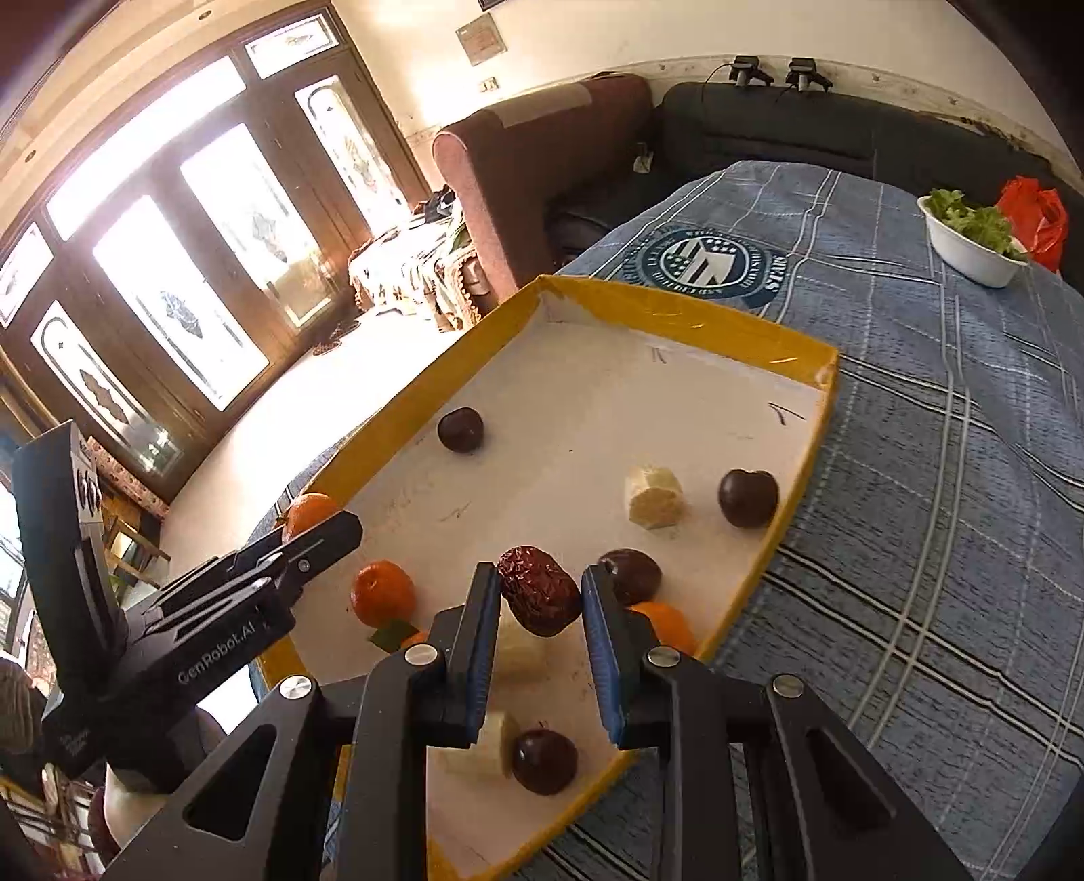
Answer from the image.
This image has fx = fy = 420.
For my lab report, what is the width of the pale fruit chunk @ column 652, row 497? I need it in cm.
2.6cm.

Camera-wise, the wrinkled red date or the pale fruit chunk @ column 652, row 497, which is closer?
The wrinkled red date.

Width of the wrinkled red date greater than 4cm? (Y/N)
N.

